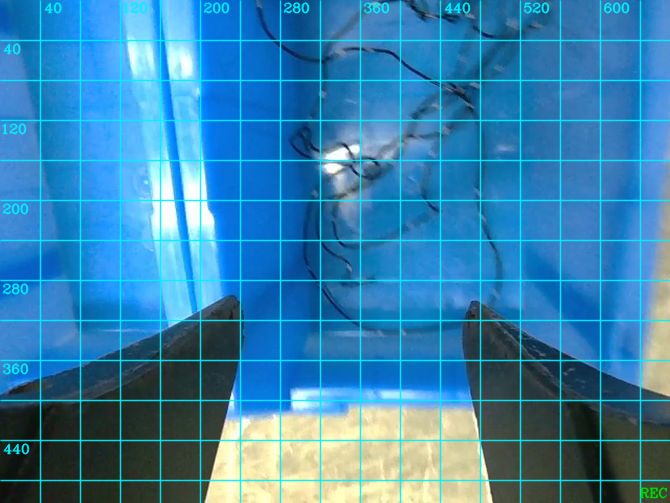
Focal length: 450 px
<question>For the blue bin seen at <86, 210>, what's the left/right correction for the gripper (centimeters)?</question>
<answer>16.4 cm left.</answer>
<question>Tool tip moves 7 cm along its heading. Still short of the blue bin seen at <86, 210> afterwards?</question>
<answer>Yes.</answer>
